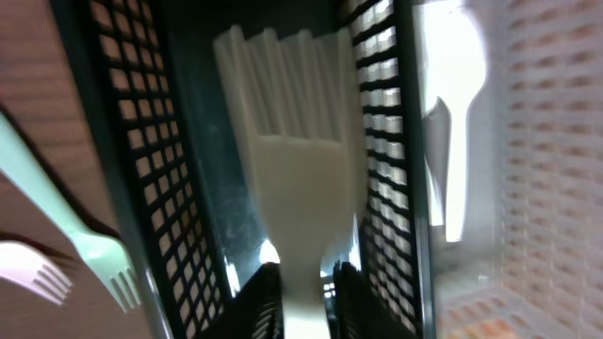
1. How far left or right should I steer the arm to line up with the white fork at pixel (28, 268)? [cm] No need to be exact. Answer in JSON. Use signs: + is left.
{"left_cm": 17}
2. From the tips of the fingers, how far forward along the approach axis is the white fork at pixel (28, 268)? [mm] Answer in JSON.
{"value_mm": 75}
